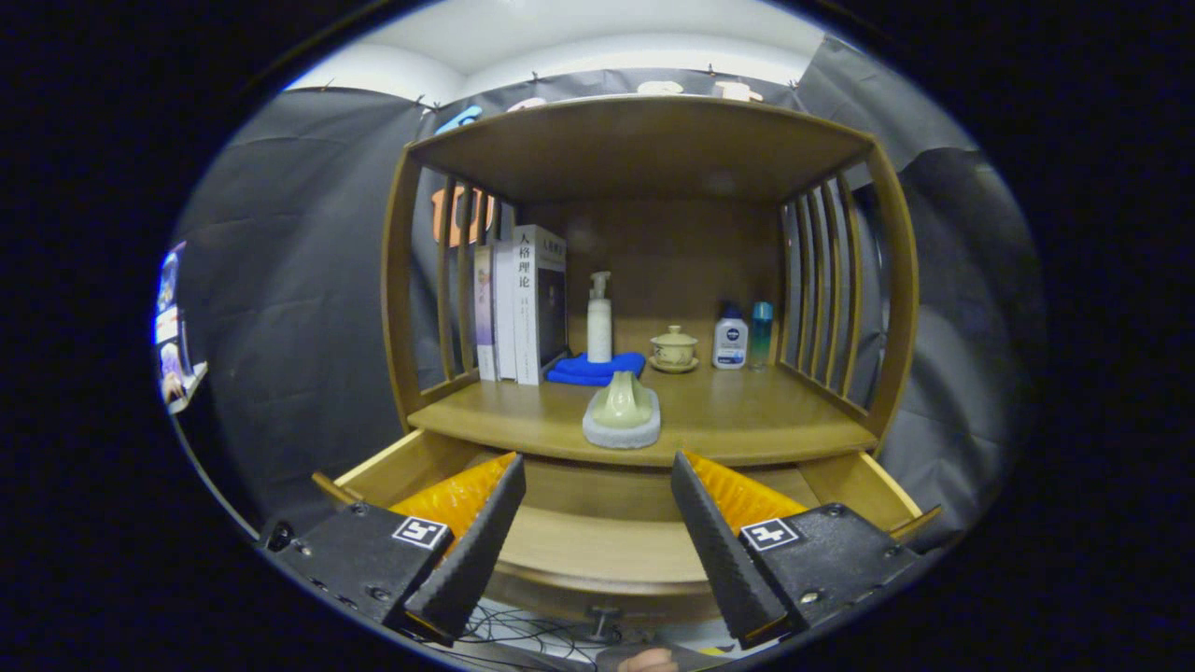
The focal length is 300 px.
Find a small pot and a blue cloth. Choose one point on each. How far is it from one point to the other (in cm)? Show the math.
Small pot: at (674, 343), depth ≈ 46.3 cm
Blue cloth: at (574, 371), depth ≈ 44.0 cm
Gap across the image ≈ 16.0 cm
Depth gap = 46.3 - 44.0 = 2.3 cm
Straight-line distance = sqrt(gap across the image^2 + depth gap^2) = sqrt(16.0^2 + 2.3^2) = 16.2 cm
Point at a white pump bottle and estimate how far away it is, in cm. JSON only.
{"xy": [599, 328], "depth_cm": 51.6}
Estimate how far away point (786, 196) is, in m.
0.397
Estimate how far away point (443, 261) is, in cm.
36.2
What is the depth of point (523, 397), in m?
0.378
